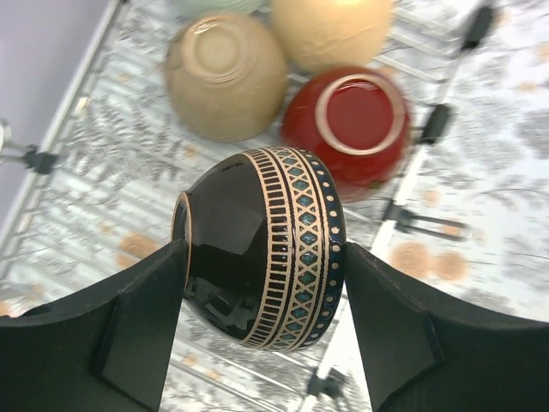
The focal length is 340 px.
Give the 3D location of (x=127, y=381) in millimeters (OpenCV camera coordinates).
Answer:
(-37, 45, 87)

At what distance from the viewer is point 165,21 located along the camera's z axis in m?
0.357

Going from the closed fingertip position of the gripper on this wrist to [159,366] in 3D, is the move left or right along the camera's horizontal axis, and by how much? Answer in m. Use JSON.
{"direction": "left", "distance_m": 0.035}

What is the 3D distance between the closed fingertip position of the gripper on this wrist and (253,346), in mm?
48

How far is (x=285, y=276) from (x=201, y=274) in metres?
0.037

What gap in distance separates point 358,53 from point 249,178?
194mm

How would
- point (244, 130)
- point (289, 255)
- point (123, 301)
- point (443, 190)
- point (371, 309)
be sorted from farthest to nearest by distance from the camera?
point (443, 190), point (244, 130), point (289, 255), point (371, 309), point (123, 301)

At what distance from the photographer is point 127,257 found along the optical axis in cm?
34.9

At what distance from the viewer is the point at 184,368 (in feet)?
1.123

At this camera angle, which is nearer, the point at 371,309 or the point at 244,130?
the point at 371,309

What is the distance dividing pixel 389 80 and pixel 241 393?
0.319 meters

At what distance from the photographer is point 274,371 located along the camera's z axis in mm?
339

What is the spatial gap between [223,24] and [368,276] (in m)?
0.222

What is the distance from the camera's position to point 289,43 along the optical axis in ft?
0.933

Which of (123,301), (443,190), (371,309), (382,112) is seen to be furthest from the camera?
(443,190)

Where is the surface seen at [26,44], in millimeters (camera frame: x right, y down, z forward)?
(-228, -156, 314)

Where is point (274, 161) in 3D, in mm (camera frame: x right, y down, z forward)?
(3, -21, 151)

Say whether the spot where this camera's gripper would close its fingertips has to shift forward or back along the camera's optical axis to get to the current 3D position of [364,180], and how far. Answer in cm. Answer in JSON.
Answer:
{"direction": "forward", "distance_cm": 10.3}

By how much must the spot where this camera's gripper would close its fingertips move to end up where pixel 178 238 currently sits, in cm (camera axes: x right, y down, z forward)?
(-4.1, -0.4, 1.2)

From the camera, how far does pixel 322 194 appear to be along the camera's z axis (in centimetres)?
14.4

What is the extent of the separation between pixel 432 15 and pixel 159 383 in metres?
0.407

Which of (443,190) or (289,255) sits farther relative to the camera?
(443,190)

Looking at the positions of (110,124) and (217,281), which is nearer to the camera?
(217,281)

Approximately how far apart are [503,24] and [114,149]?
1.394ft

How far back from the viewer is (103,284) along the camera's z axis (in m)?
0.094

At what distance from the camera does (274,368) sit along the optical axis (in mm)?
339

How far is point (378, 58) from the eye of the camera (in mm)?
346
